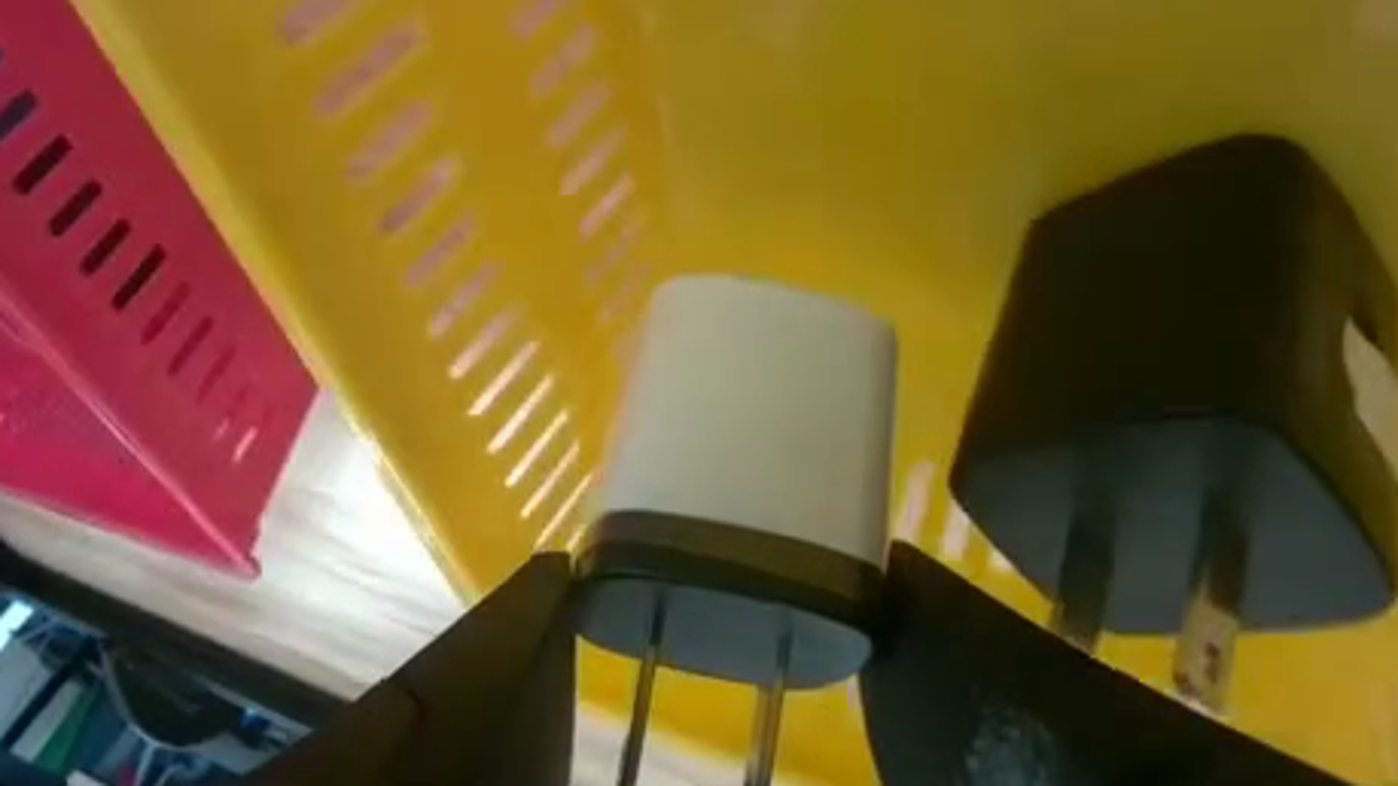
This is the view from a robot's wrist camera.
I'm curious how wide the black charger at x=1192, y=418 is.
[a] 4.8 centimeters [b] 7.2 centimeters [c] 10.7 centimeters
[a] 4.8 centimeters
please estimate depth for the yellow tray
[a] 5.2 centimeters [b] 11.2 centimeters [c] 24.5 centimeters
[b] 11.2 centimeters
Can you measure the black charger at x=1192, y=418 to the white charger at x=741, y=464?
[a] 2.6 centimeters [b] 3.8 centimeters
[b] 3.8 centimeters
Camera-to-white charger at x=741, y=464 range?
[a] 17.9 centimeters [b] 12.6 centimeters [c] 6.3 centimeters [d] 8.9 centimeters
[d] 8.9 centimeters
